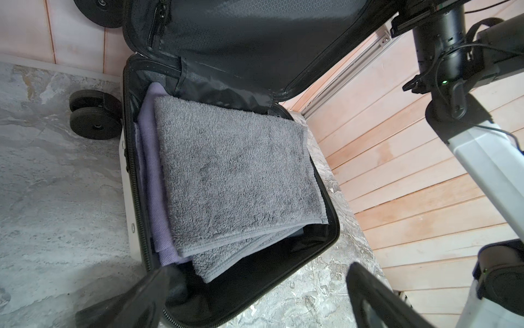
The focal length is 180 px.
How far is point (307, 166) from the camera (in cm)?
40.2
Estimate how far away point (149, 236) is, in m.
0.17
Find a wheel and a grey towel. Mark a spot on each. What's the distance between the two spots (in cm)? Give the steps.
Wheel: at (93, 123), depth ≈ 25.4 cm
Grey towel: at (243, 189), depth ≈ 26.9 cm
Difference across the image ≈ 22.3 cm
Depth difference = 26.9 - 25.4 = 1.5 cm
Total distance = sqrt(difference across the image^2 + depth difference^2) = sqrt(22.3^2 + 1.5^2) = 22.4 cm
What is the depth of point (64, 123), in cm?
26.7
